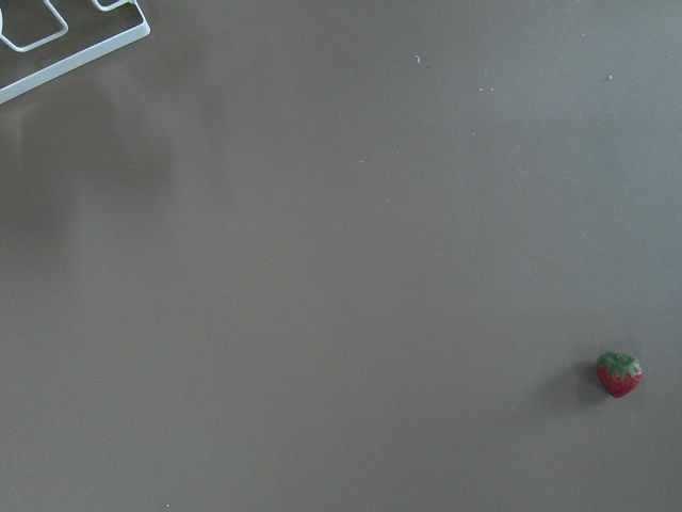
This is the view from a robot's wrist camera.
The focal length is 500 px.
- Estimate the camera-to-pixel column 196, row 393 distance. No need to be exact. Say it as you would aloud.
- Three hundred seventy-six millimetres
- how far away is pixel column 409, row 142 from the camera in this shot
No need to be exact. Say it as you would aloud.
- Four hundred eighteen millimetres
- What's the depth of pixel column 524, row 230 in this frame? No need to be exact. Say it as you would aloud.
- Four hundred seventeen millimetres
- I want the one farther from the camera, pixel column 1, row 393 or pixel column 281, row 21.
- Pixel column 281, row 21
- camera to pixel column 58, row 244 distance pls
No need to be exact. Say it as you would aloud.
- Three hundred eighty millimetres
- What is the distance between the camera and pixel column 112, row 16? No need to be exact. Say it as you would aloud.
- Four hundred five millimetres
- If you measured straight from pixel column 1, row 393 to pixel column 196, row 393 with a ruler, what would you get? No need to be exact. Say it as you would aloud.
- One hundred forty-one millimetres
